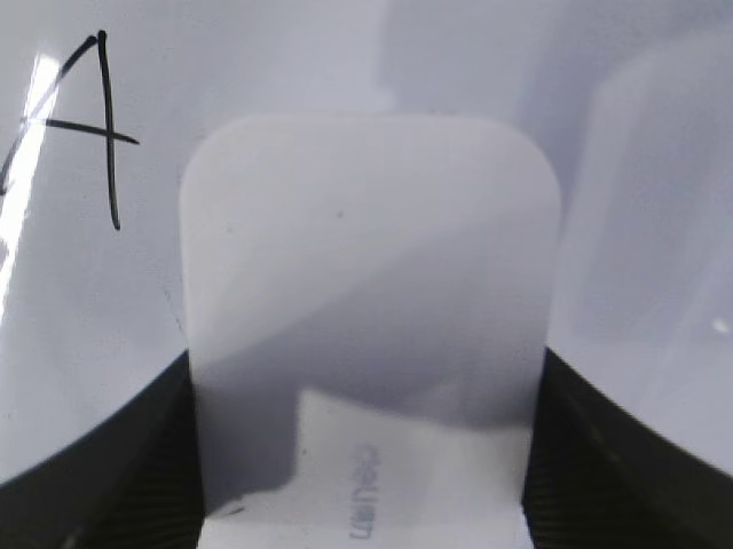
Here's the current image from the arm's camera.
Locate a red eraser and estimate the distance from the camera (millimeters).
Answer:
No red eraser in view, so I can't say.
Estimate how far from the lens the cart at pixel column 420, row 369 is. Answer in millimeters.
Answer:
This image doesn't seem to have a cart in it.
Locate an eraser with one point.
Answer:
column 367, row 285
